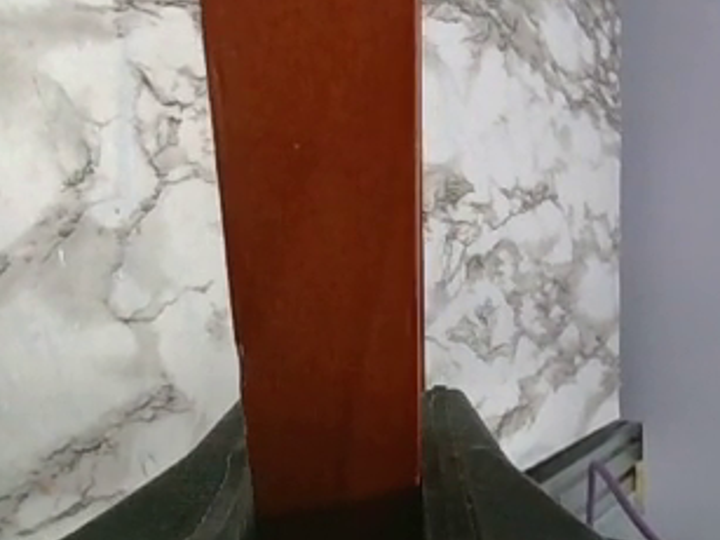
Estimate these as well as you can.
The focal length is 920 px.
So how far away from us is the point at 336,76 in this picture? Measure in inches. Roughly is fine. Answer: About 3 in.
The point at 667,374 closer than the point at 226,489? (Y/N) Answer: N.
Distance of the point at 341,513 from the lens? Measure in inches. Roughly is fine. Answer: About 4 in.
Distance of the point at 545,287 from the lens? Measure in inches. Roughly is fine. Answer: About 28 in.
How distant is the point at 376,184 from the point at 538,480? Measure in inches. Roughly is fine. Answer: About 26 in.
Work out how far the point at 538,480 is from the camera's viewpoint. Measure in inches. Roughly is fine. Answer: About 28 in.
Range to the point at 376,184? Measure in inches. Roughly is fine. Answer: About 4 in.
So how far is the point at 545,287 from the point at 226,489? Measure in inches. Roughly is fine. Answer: About 25 in.
